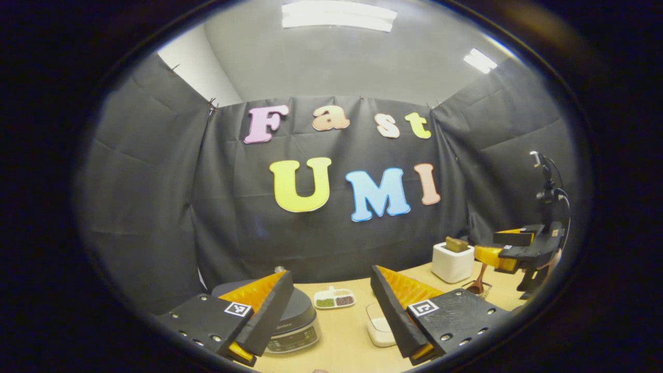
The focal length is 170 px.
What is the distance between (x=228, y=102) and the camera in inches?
81.17

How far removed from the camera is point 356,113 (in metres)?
1.082

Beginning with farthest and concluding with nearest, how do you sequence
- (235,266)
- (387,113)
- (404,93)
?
(404,93), (387,113), (235,266)

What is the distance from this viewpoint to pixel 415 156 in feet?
3.351

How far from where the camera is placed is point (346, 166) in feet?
3.180

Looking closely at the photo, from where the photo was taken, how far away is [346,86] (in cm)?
233.6

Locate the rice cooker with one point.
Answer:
(294,324)

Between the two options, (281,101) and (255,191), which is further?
(281,101)

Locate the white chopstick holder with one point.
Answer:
(452, 261)

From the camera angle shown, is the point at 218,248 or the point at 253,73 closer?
the point at 218,248

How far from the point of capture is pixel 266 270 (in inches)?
29.88

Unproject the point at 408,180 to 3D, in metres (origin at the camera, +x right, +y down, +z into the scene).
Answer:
(0.496, -0.058, 0.972)

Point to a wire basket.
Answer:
(487, 288)

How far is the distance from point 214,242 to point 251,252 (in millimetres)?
237

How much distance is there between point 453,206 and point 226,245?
147.0cm

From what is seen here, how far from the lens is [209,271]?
64.3 cm

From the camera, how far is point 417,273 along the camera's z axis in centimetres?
65.0

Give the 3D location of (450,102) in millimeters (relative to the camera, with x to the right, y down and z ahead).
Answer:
(758, -619, 701)

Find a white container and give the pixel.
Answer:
(378, 326)

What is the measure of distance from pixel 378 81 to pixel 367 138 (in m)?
2.071

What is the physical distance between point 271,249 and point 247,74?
10.215 feet
